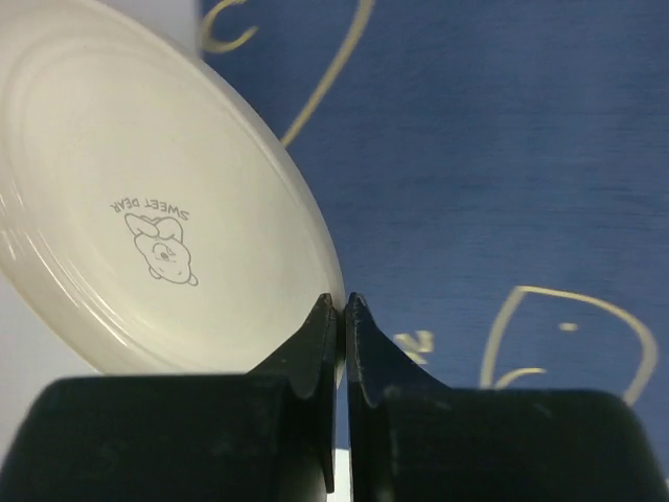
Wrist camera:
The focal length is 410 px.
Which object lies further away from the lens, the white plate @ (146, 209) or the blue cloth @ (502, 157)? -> the blue cloth
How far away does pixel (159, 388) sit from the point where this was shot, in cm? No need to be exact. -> 3 cm
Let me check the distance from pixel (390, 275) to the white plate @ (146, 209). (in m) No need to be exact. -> 0.17 m
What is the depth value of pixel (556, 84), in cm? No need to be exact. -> 25 cm
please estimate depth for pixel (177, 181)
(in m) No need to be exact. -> 0.16 m
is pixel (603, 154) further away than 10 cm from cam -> yep
